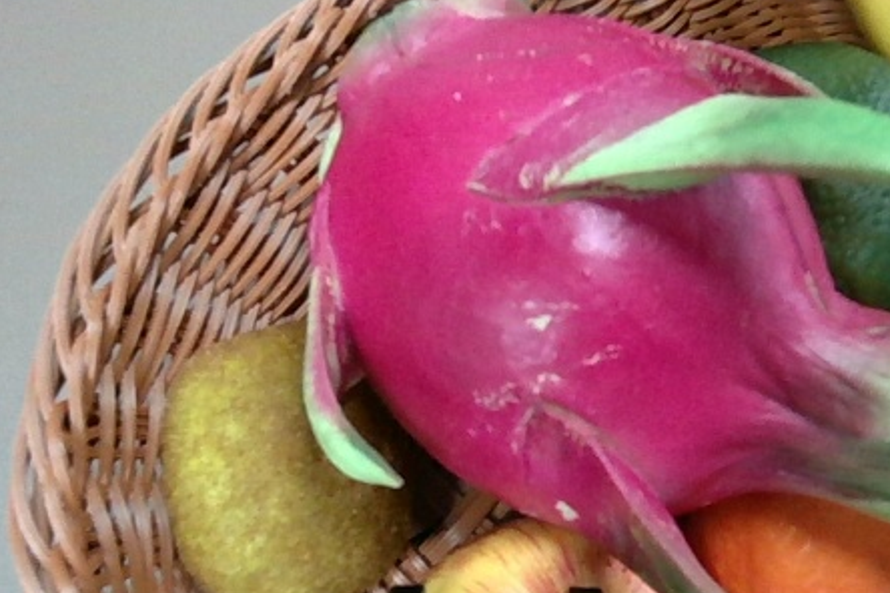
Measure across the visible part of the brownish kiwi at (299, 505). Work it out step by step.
True size ≈ 6.5 cm
Endpoints: (179, 372), (372, 586)
Apparent size = sqrt((372 - 179)^2 + (586 - 372)^2) = 288 px
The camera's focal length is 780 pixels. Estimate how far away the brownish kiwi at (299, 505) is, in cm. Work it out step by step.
Depth = focal length * true size / apparent size = 780 * 6.5 / 288 = 17.6 cm
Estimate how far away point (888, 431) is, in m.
0.13
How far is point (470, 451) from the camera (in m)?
0.14
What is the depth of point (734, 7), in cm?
24.2
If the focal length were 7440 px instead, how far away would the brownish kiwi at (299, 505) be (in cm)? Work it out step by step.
Depth = focal length * true size / apparent size = 7440 * 6.5 / 288 = 167.9 cm
